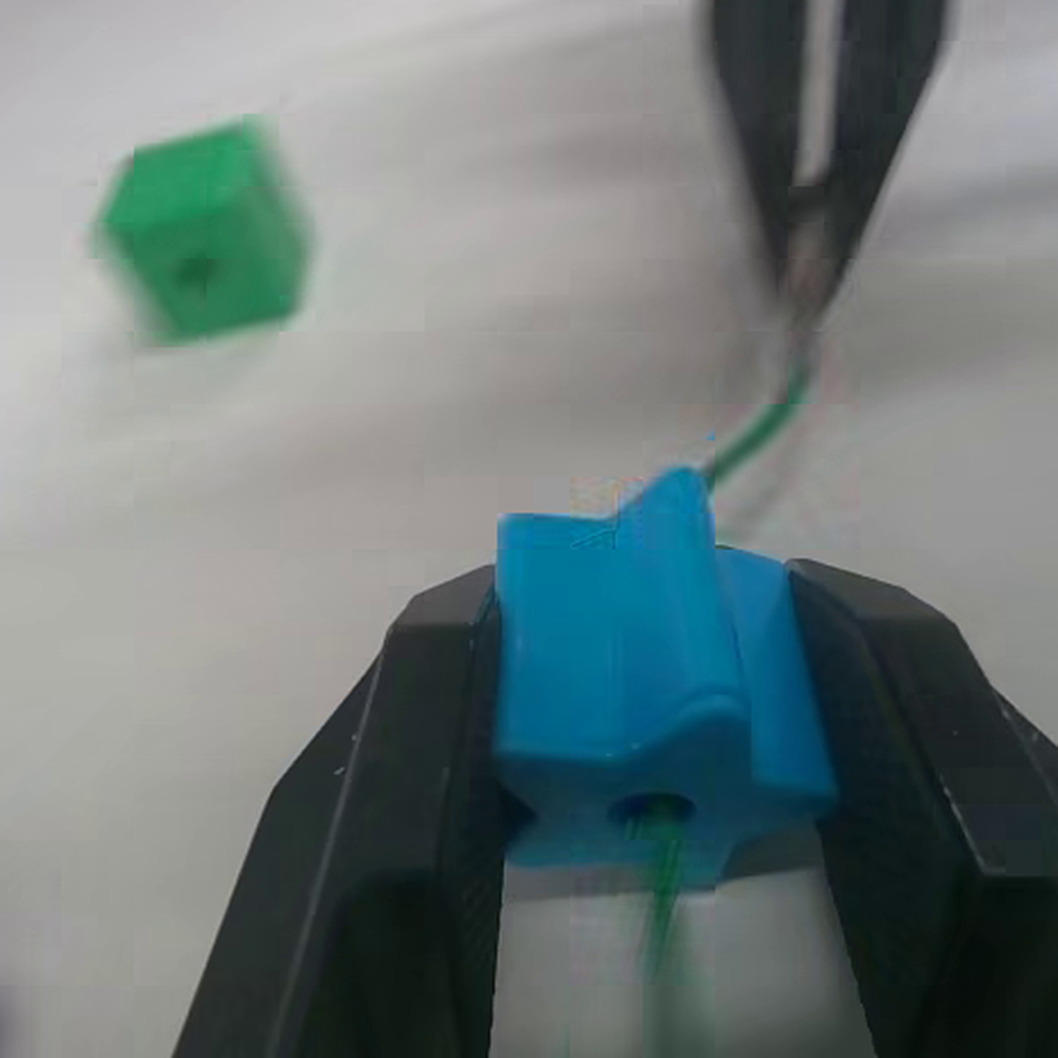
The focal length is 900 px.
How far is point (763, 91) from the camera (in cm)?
12.3
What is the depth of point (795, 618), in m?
0.088
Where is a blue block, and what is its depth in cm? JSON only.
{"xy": [639, 673], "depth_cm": 7.6}
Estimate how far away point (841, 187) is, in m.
0.123
